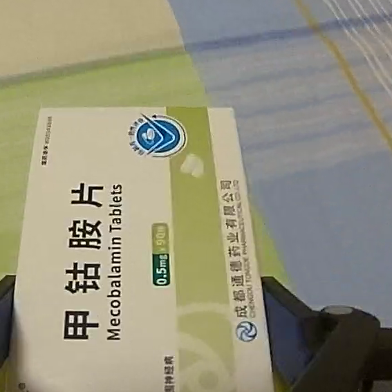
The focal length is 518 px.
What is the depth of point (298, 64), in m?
0.228
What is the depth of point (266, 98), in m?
0.216
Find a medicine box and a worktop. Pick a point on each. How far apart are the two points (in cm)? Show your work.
Medicine box: pixel (145, 231), depth ≈ 14.7 cm
Worktop: pixel (29, 10), depth ≈ 25.2 cm
Difference in the image plane ≈ 11.3 cm
Depth difference = 25.2 - 14.7 = 10.5 cm
Straight-line distance = √(difference in the image plane² + depth difference²) = √(11.3² + 10.5²) = 15.4 cm
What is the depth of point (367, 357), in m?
0.080
